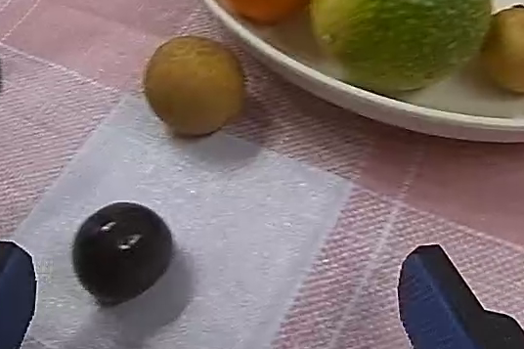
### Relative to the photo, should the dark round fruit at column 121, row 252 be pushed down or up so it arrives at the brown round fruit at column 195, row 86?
up

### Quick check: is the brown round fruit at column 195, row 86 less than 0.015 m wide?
no

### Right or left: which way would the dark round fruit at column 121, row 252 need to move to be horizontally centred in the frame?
right

